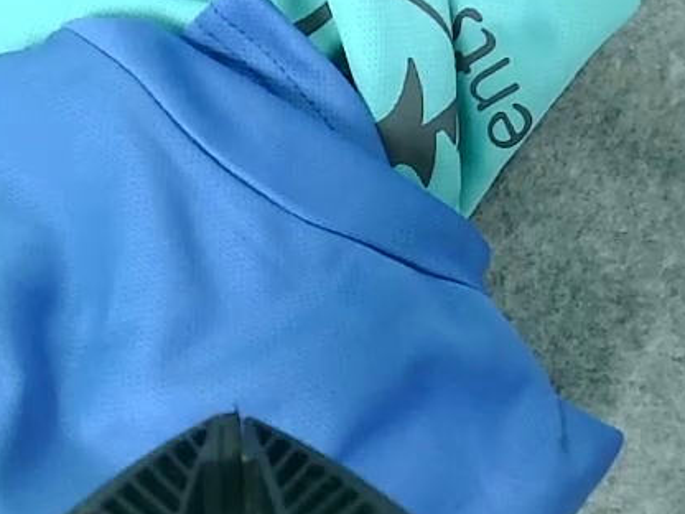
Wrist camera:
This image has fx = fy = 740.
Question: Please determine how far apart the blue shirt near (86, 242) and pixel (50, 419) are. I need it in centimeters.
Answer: 4.0 cm

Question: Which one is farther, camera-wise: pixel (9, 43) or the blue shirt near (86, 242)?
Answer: pixel (9, 43)

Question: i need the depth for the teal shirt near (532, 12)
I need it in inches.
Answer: 8.5 in

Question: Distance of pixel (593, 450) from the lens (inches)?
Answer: 7.1 in

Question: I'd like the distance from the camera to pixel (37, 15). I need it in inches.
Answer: 7.7 in

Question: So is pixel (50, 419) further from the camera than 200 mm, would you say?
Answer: no

